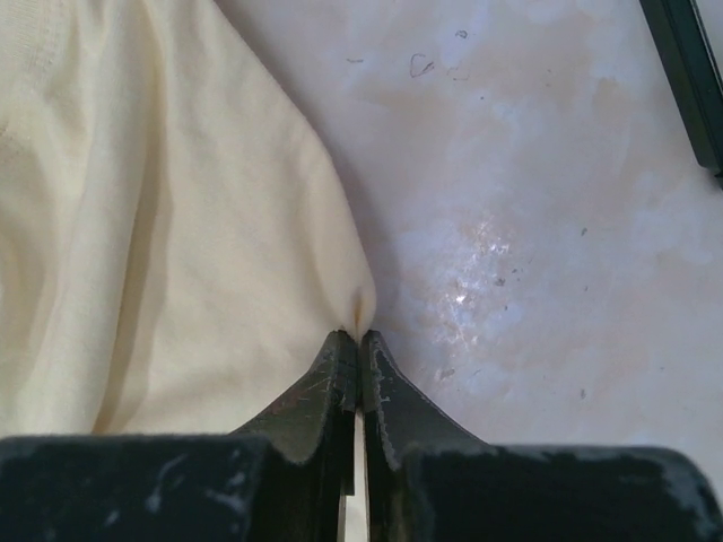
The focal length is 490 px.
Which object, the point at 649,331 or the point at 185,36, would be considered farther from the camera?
the point at 649,331

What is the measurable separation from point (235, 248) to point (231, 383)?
0.042 m

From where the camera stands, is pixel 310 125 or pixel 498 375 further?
pixel 498 375

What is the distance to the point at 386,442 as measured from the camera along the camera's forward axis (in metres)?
0.069

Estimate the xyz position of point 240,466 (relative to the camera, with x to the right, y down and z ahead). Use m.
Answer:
(-0.008, 0.013, 0.032)

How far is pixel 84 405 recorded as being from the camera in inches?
5.74

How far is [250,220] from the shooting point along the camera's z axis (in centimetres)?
13.7

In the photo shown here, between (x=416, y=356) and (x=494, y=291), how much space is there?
0.032 metres

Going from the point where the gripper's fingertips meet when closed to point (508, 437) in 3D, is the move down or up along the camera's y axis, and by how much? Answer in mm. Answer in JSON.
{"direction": "down", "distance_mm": 34}

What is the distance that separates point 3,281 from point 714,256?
21.0 cm

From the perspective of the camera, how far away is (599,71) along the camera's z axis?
0.431ft

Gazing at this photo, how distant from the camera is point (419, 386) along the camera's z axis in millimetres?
157

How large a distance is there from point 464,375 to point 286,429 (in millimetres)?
92

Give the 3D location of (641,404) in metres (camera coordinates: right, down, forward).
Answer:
(0.093, 0.044, 0.158)

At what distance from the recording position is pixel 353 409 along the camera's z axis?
0.098 metres

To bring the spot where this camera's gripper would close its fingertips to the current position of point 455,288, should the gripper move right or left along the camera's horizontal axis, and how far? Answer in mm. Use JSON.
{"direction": "right", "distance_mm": 30}

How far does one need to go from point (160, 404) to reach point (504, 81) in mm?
139

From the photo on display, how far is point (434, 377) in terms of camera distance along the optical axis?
0.156 meters

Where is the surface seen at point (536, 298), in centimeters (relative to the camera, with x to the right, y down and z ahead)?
(5.4, 0.9, 14.9)

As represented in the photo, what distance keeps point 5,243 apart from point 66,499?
13.8 cm

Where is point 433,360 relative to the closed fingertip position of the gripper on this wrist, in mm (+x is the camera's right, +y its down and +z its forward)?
(24, 7, 6)

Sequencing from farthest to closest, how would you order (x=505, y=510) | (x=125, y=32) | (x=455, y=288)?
(x=455, y=288) → (x=125, y=32) → (x=505, y=510)

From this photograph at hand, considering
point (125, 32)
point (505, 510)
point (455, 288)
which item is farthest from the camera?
point (455, 288)

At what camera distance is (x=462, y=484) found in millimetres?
31

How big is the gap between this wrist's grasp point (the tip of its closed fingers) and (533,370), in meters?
0.058

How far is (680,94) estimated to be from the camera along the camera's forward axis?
130 mm
